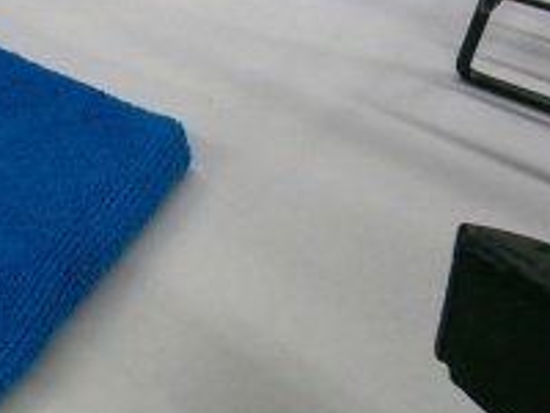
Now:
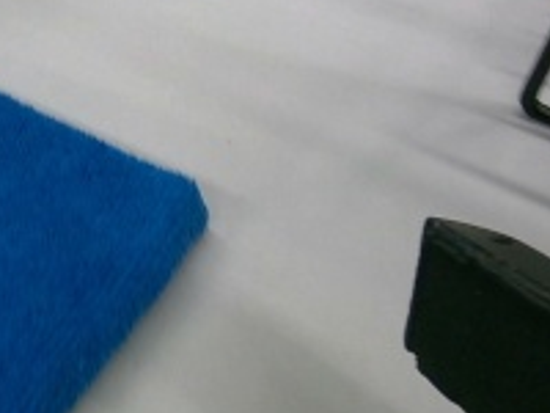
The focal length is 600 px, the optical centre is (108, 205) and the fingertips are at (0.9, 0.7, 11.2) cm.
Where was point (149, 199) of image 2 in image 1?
[143, 136]
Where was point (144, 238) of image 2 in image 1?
[138, 167]
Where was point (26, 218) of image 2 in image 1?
[34, 154]
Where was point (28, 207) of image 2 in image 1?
[36, 145]
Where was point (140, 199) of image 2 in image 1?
[135, 136]
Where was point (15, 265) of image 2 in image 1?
[25, 191]
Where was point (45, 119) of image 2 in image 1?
[50, 73]
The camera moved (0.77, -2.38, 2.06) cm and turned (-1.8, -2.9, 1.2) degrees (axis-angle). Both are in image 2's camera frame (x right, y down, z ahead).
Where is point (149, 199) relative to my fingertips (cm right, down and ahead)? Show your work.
In image 1: (143, 136)
Lens distortion: small
With the camera's turn undone = (143, 136) rotated by (1.8, 2.9, -1.2) degrees = (172, 115)
Disparity in y = 115 - 199 = -84 px
Pixels from centre = 115 - 205 = -90 px
Depth = (focal length * move down - pixels from centre * move ahead) / disparity = (600 * (-2.38) - (-90) * 2.06) / (-84) = (-1428 - (-185.4)) / (-84) = -1242.6 / (-84) = 14.8 cm
Right of the camera = (x - centre x) * depth / focal length = (149 - 108) * 14.8 / 600 = 1.0 cm
Down from the camera = (y - centre y) * depth / focal length = (199 - 205) * 14.8 / 600 = -0.1 cm
Offset = (right, down, depth) - fingertips = (1.0, -0.1, 14.8) - (0.9, 0.7, 11.2) = (0.1, -0.8, 3.6) cm
Would the fingertips close on that exact spot? no
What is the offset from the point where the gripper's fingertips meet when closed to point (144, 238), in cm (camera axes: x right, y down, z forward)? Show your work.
In image 1: (138, 167)
Lens distortion: small
With the camera's turn undone = (138, 167) rotated by (1.8, 2.9, -1.2) degrees = (168, 147)
Disparity in y = 147 - 238 = -91 px
Pixels from centre = 147 - 205 = -58 px
Depth = (focal length * move down - pixels from centre * move ahead) / disparity = (600 * (-2.38) - (-58) * 2.06) / (-91) = (-1428 - (-119.48)) / (-91) = -1308.52 / (-91) = 14.4 cm
Right of the camera = (x - centre x) * depth / focal length = (144 - 108) * 14.4 / 600 = 0.9 cm
Down from the camera = (y - centre y) * depth / focal length = (238 - 205) * 14.4 / 600 = 0.8 cm
Offset = (right, down, depth) - fingertips = (0.9, 0.8, 14.4) - (0.9, 0.7, 11.2) = (0.0, 0.1, 3.2) cm
Would the fingertips close on that exact spot? no
